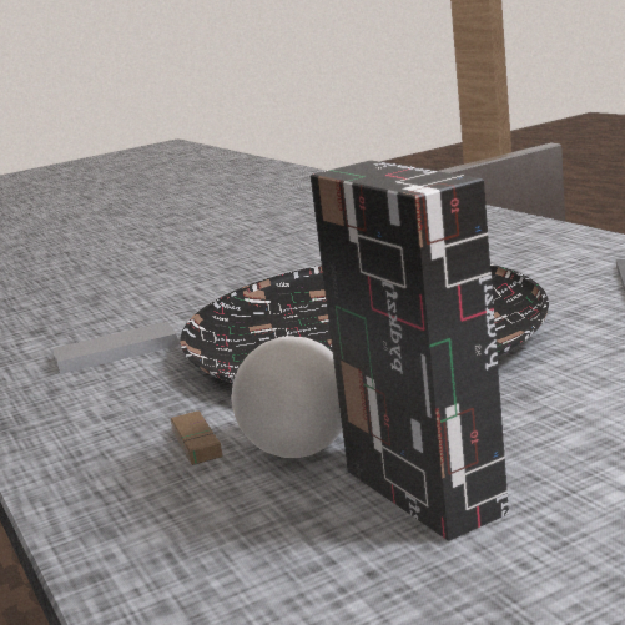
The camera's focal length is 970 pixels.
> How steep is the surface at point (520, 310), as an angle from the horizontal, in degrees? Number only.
21
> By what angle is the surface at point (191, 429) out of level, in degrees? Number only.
0
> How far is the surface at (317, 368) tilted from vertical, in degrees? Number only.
42
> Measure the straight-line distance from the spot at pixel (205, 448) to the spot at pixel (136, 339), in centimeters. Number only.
20.4
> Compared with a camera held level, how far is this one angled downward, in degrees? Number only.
19
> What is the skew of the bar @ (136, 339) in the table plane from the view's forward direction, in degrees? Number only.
72
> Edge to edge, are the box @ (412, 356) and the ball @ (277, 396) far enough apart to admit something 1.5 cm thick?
No.
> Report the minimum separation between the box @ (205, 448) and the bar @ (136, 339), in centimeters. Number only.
14.7
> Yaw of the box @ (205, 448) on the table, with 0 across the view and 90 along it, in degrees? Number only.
70
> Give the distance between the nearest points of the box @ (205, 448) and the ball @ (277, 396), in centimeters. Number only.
1.7
